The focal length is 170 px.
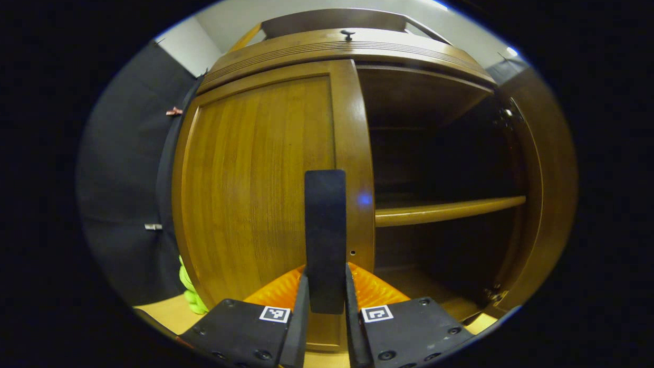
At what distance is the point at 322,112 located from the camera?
171mm

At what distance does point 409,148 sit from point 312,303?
0.577 m

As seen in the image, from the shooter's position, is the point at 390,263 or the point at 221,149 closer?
the point at 221,149

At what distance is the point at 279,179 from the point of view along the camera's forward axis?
0.560 ft

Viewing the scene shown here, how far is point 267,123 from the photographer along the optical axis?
0.177 metres

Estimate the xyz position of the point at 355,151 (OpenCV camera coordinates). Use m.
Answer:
(0.028, -0.036, 0.162)

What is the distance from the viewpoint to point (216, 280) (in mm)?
169

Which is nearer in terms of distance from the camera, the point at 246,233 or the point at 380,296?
the point at 380,296

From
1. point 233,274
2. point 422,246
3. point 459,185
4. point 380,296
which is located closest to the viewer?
point 380,296

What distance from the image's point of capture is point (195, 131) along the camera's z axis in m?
0.192

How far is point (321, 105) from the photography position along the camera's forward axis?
0.171 m

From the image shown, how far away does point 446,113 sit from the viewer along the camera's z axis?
32.6cm

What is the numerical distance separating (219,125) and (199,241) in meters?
0.186

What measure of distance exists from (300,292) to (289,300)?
1.3cm

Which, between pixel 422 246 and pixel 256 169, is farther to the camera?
pixel 422 246

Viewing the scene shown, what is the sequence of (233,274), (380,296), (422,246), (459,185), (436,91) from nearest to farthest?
(380,296), (233,274), (436,91), (459,185), (422,246)

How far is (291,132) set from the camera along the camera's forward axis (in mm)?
173

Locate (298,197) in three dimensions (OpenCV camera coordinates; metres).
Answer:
(-0.029, 0.016, 0.167)

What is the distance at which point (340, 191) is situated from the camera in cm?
12.2

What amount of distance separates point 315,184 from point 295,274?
90 mm

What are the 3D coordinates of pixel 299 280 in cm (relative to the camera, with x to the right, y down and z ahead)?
(-2.2, 8.8, 11.4)

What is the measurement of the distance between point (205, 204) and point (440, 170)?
58.6 centimetres

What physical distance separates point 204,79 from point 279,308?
0.420 meters
